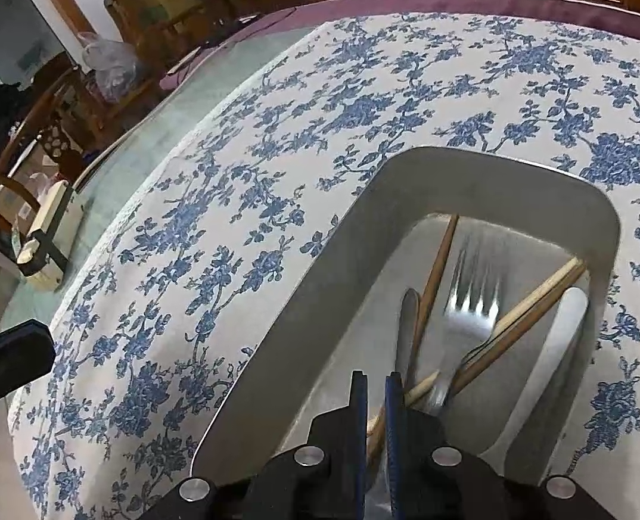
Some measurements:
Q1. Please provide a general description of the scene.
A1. A metal tray holding utensils rests on a table covered with a blue and white floral cloth. Dark gripper fingers extend into view from the bottom edge. Wooden chairs and assorted household items are visible in the background.

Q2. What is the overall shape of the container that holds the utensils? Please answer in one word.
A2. Rectangular

Q3. What's the camera depth reading for the metal tray at 308,321 in cm? Tell me briefly.
A3. 17.4 cm.

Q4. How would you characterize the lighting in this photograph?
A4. Soft and fairly even

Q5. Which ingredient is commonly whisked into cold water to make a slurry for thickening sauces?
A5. Cornstarch

